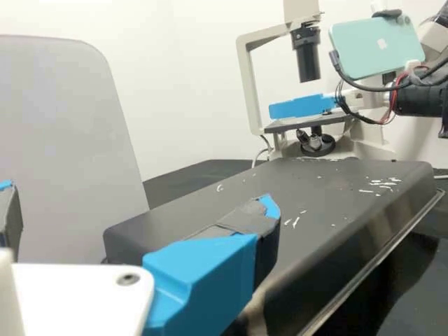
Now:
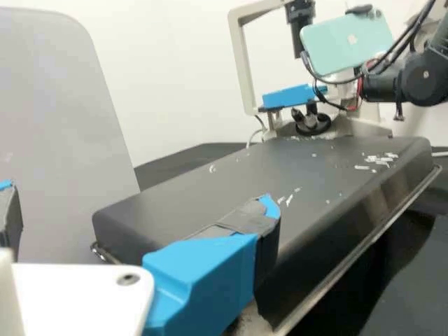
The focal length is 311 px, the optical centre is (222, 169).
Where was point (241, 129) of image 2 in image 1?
[247, 147]
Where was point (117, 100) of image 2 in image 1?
[126, 117]
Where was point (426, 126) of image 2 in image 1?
[428, 150]
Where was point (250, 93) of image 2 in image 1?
[256, 114]
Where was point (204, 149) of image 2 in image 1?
[210, 166]
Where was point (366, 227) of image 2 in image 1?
[370, 251]
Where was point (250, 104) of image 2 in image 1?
[256, 124]
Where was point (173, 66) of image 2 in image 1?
[181, 85]
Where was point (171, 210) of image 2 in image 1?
[180, 229]
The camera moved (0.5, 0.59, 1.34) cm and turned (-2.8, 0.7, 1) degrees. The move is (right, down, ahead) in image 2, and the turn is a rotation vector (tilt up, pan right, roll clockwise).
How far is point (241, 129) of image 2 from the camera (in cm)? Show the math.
In image 1: (247, 147)
Lens distortion: small
Without the rotation = (247, 147) rotated by (2.8, -0.7, -1) degrees = (243, 131)
Parallax in x = 243 - 241 = 2 px, too small to triangulate
Depth ~ 128.3 cm
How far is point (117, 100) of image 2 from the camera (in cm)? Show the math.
In image 1: (126, 117)
Lens distortion: small
Without the rotation = (126, 117) rotated by (2.8, -0.7, -1) degrees = (120, 103)
Parallax in x = 120 - 117 = 3 px, too small to triangulate
Depth ~ 121.7 cm
